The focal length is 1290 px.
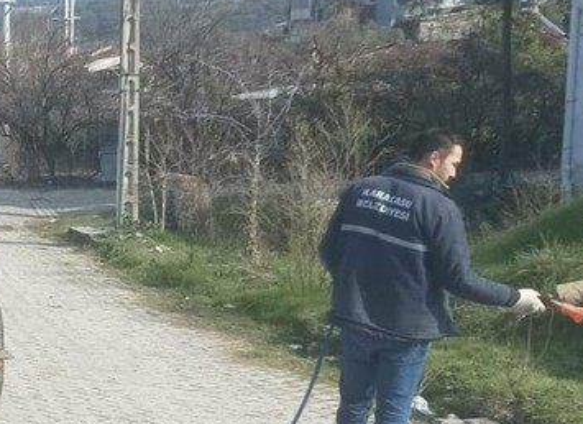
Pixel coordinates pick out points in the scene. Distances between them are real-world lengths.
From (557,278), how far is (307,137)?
914cm

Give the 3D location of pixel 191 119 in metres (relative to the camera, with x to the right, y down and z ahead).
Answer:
(-1.90, -1.76, 24.50)

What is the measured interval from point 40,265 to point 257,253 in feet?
12.7

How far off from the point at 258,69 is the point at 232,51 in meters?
1.66

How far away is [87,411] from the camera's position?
8.56 meters

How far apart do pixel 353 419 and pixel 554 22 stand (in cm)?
2738

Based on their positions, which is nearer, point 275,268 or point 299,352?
point 299,352

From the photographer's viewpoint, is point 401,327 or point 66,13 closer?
point 401,327

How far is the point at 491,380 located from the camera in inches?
341

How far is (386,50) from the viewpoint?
2552 centimetres

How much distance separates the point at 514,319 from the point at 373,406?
349 cm

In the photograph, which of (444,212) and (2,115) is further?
(2,115)

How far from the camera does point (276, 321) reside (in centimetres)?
1209

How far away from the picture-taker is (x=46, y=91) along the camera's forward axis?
120 feet

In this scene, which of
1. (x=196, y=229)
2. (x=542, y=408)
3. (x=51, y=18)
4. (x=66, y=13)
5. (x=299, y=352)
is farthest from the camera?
(x=66, y=13)

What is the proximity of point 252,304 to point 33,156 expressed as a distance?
25550 mm

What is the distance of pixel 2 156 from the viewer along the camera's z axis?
42020mm

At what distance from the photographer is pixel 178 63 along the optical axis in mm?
27215

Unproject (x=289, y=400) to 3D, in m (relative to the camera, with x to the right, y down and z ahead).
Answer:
(-0.01, 1.33, 9.14)

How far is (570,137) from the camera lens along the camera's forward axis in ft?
76.1

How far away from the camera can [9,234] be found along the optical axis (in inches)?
891

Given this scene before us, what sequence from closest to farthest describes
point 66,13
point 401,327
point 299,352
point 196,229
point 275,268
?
point 401,327, point 299,352, point 275,268, point 196,229, point 66,13

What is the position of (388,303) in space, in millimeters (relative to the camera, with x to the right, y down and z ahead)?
(447, 425, 6094)
